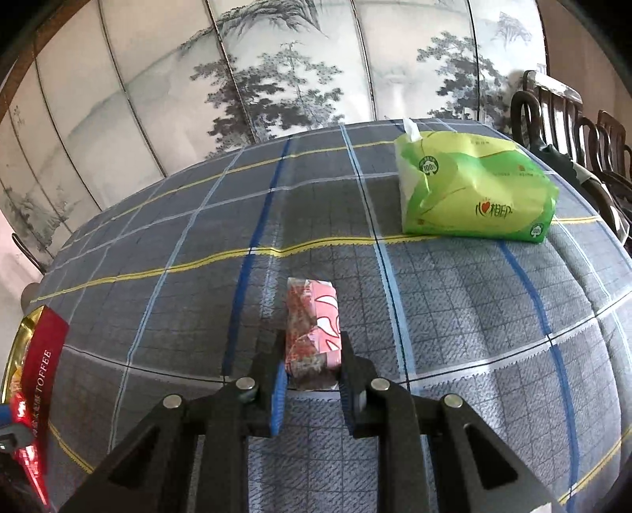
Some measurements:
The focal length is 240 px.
### Give me the depth of point (236,169). (Unit: m) Use a full sentence.
Point (236,169) is at a depth of 0.366 m.

### How far back from the lens is point (393,409)? (Unit: m) Use a full sentence.
In this image, the depth of point (393,409) is roughly 0.065 m.

### How far away does point (286,96) sit from the point where this was shot? (Unit: m) Use a full sentence.
The depth of point (286,96) is 0.729 m.

